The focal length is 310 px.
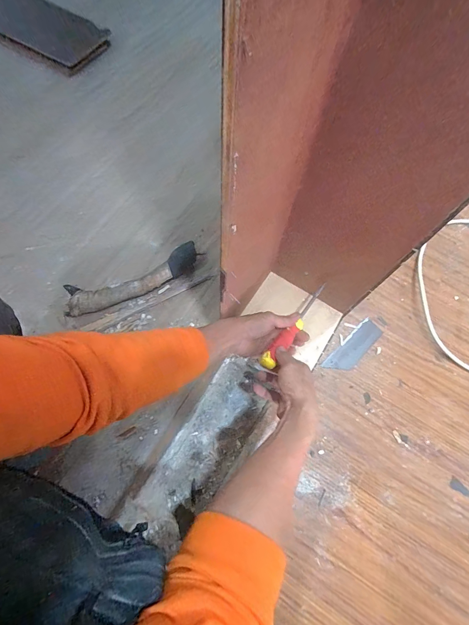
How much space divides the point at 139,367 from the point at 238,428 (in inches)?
14.12

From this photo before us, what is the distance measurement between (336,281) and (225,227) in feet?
1.158

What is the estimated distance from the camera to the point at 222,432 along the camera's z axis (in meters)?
0.650

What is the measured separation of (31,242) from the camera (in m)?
0.737

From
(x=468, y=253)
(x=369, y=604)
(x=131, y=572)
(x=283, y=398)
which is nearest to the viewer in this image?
(x=131, y=572)

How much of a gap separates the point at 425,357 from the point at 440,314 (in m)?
0.113

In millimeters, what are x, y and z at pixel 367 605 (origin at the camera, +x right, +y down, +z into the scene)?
(223, 491, 513)

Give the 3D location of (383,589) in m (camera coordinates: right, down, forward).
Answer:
(0.253, 0.470, 0.521)

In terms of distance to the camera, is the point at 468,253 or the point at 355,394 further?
the point at 468,253

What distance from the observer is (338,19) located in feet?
0.716

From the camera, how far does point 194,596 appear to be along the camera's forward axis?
24.5 centimetres

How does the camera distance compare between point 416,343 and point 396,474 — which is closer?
point 396,474

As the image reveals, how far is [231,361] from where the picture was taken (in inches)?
26.38

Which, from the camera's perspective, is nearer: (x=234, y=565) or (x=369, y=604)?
(x=234, y=565)

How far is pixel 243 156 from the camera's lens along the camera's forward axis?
0.741 ft

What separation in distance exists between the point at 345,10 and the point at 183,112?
0.862m

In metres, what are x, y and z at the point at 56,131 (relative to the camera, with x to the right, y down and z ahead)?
(-0.544, -0.553, 0.938)

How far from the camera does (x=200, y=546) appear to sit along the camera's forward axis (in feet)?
0.928

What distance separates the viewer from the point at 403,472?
0.591 meters

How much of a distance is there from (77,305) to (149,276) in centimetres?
15.9

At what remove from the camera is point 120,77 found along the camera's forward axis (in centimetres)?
94.5

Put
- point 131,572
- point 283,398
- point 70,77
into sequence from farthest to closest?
point 70,77 > point 283,398 > point 131,572

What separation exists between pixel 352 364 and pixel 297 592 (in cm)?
41.3
